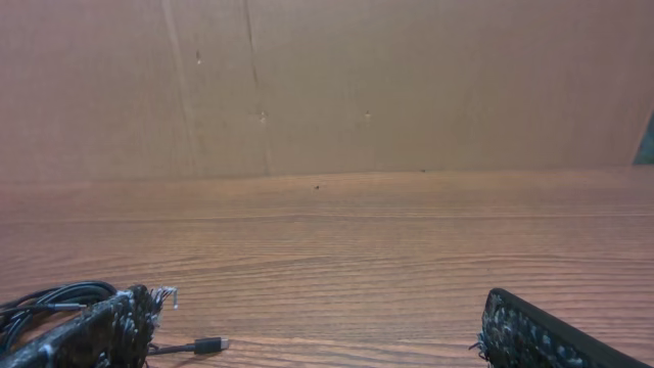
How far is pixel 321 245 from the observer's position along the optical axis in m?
0.43

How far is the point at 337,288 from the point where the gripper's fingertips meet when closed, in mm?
275

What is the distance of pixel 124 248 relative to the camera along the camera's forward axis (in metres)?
0.46

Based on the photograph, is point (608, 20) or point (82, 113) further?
point (82, 113)

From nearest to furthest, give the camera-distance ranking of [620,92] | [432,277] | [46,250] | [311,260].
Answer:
1. [432,277]
2. [311,260]
3. [46,250]
4. [620,92]

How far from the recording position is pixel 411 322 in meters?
0.31

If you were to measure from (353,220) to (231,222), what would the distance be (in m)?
0.18

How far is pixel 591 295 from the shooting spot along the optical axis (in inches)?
12.66

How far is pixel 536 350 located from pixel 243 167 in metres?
0.61

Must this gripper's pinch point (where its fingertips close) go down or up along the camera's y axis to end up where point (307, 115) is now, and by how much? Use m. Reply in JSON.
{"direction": "up", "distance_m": 0.156}

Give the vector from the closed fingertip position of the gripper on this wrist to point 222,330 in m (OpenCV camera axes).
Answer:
(-0.098, 0.108, 0.224)

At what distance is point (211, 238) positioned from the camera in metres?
0.46

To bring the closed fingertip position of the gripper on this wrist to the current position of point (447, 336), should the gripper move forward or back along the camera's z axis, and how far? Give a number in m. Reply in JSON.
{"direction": "forward", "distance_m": 0.197}

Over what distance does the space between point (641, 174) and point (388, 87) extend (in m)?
0.44

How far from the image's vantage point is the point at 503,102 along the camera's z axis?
556 millimetres

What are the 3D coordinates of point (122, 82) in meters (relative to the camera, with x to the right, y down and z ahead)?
(-0.370, -0.183, 0.603)

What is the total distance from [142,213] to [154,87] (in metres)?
0.23

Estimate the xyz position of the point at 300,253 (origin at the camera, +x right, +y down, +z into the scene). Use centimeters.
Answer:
(-2.9, 8.9, 41.9)

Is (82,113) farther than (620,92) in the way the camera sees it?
Yes

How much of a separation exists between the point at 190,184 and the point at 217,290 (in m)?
0.33

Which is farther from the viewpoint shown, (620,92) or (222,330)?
(620,92)

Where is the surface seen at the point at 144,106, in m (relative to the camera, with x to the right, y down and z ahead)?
(-0.336, -0.141, 0.617)

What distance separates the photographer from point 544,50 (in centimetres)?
51.9

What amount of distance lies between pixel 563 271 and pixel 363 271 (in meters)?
0.21

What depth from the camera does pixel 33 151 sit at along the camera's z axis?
675 millimetres

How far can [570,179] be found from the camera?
0.54 m

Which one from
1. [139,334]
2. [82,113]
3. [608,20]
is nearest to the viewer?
[139,334]
